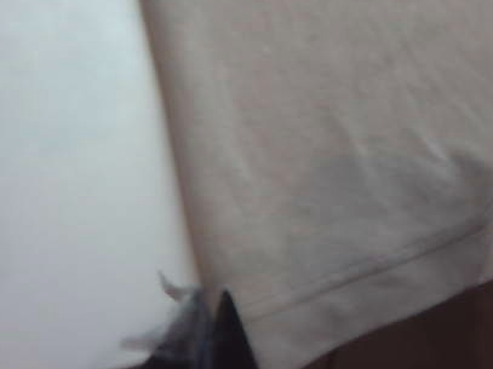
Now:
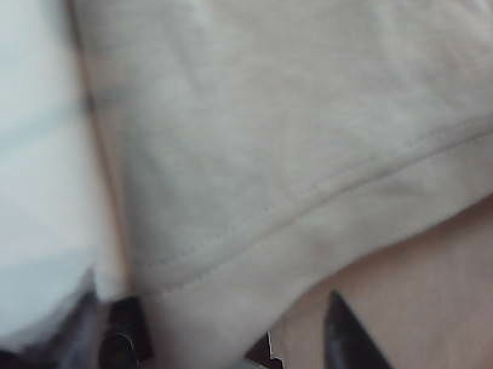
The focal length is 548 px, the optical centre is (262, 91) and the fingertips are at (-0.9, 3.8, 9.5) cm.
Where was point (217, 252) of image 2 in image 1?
[264, 309]
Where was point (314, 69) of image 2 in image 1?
[320, 203]
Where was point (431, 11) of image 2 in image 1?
[402, 164]
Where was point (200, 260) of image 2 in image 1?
[253, 313]
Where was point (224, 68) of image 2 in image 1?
[262, 202]
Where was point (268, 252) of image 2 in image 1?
[298, 315]
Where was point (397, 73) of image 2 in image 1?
[381, 203]
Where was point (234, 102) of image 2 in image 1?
[269, 221]
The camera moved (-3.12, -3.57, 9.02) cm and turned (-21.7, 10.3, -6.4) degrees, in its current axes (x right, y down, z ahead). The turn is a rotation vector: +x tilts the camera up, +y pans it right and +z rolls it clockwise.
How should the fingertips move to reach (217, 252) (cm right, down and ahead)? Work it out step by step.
Match in image 1: (264, 309)
Lens distortion: small
With the camera's turn undone = (264, 309) rotated by (21.7, -10.3, 6.4) degrees = (155, 86)
Disparity in y = 86 - 252 = -166 px
Pixels from centre = 86 - 91 = -5 px
Depth = (focal length · move down - pixels from centre · move ahead) / disparity = (548 · (-3.57) - (-5) · 9.02) / (-166) = (-1956.36 - (-45.1)) / (-166) = -1911.26 / (-166) = 11.5 cm
Right of the camera = (x - centre x) · depth / focal length = (217 - 262) · 11.5 / 548 = -0.9 cm
Down from the camera = (y - centre y) · depth / focal length = (252 - 91) · 11.5 / 548 = 3.4 cm
From the fingertips = (right, down, depth) - fingertips = (-0.9, 3.4, 11.5) - (-0.9, 3.8, 9.5) = (0.0, -0.4, 2.0) cm
Between the fingers? no
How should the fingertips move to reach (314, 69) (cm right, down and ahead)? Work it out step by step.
Match in image 1: (320, 203)
Lens distortion: small
With the camera's turn undone = (320, 203) rotated by (21.7, -10.3, 6.4) degrees = (219, -7)
Disparity in x = 219 - 314 = -95 px
Pixels from centre = 219 - 262 = -43 px
Depth = (focal length · move right - pixels from centre · move ahead) / disparity = (548 · (-3.12) - (-43) · 9.02) / (-95) = (-1709.76 - (-387.86)) / (-95) = -1321.9 / (-95) = 13.9 cm
Right of the camera = (x - centre x) · depth / focal length = (314 - 262) · 13.9 / 548 = 1.3 cm
Down from the camera = (y - centre y) · depth / focal length = (69 - 91) · 13.9 / 548 = -0.6 cm
From the fingertips = (right, down, depth) - fingertips = (1.3, -0.6, 13.9) - (-0.9, 3.8, 9.5) = (2.2, -4.4, 4.4) cm
Between the fingers? no
